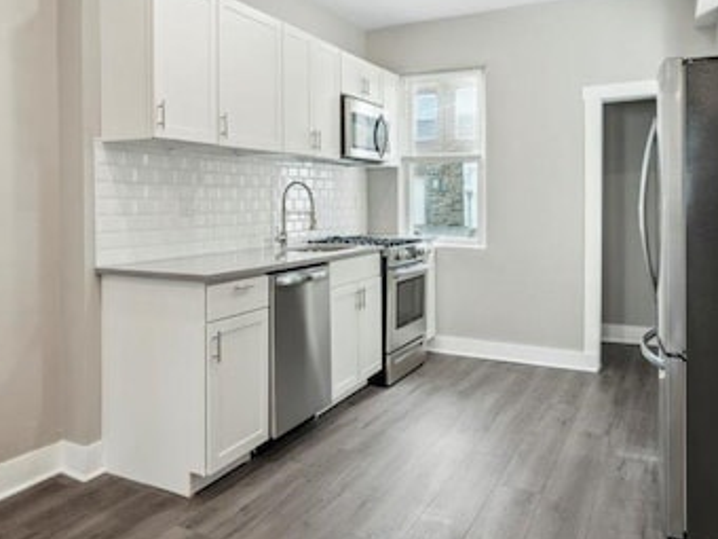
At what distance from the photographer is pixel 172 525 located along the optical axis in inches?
98.7

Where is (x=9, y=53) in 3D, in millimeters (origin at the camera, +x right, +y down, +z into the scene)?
(-1560, -958, 2515)

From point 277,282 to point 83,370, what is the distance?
1.01 m

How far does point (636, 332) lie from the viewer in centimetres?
591

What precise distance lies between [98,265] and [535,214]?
3433 millimetres

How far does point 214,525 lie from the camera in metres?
2.52

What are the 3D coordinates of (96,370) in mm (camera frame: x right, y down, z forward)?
(-1257, 475, 2879)

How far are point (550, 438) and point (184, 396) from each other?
6.56 ft

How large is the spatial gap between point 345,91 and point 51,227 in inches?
92.8

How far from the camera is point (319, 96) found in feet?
13.2

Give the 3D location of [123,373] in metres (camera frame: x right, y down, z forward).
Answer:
(-1.11, 0.48, 2.86)

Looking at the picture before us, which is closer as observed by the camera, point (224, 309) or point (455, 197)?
point (224, 309)

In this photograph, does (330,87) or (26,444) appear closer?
(26,444)

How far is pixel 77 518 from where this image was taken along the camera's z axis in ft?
8.26

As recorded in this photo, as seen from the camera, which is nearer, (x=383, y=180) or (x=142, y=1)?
(x=142, y=1)

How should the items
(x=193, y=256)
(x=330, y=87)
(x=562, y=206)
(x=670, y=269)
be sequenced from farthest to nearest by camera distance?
(x=562, y=206) → (x=330, y=87) → (x=193, y=256) → (x=670, y=269)

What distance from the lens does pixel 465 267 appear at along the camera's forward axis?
5276 mm

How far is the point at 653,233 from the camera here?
5.31 meters

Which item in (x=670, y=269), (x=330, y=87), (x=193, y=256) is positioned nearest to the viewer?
(x=670, y=269)

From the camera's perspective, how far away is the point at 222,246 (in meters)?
3.71

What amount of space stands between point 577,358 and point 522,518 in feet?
8.22

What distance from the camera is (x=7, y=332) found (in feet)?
8.63

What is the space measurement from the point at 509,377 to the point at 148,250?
2819 millimetres
